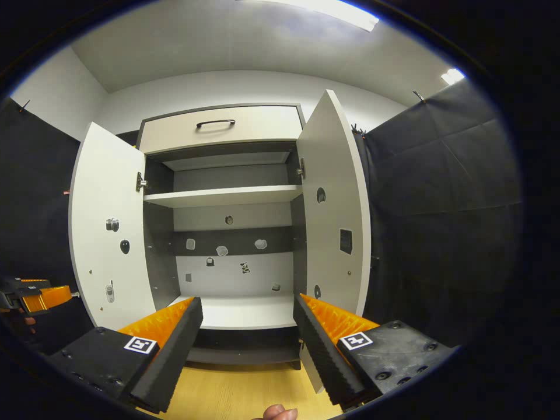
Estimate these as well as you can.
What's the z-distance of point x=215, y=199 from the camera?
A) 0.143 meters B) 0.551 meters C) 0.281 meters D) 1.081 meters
B
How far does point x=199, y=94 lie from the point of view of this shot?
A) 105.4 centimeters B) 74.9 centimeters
A
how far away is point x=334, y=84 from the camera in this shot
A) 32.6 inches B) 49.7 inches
B
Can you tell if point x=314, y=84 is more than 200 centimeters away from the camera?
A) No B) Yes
A
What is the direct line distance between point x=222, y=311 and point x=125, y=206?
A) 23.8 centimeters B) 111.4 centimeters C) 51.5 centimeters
C
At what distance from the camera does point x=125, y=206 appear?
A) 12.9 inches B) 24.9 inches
A
